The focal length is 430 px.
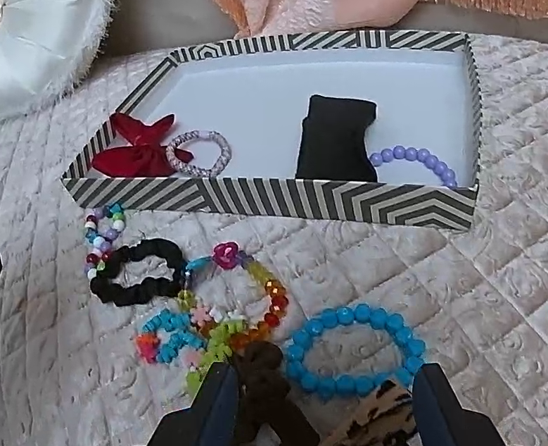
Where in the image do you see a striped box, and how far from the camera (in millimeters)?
[287, 196], 280 millimeters

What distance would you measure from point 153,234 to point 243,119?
0.142m

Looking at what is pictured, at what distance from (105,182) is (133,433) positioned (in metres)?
0.197

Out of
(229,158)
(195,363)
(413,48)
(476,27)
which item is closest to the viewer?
(195,363)

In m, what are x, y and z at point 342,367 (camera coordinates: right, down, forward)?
(0.035, 0.073, 0.211)

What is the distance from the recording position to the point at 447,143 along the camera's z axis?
0.312 meters

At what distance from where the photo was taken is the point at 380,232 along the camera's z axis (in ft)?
0.888

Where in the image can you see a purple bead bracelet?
[417, 163]

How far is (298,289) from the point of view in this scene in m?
0.254

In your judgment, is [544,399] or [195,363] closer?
[544,399]

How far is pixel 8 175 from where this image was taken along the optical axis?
48.4 centimetres

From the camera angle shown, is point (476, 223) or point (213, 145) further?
point (213, 145)

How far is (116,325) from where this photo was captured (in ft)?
0.877

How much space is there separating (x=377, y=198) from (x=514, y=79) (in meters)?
0.239

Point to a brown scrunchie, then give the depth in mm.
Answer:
(262,385), 190 mm

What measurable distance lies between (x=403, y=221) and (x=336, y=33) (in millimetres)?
244

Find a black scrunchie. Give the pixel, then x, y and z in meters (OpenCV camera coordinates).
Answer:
[137, 277], at (-0.097, 0.037, 0.296)

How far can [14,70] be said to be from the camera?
555 millimetres

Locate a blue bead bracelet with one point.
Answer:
(357,350)

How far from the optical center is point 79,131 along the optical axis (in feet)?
1.646

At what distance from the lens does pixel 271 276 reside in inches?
10.24

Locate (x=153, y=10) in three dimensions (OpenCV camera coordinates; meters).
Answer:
(-0.206, -0.355, 0.643)
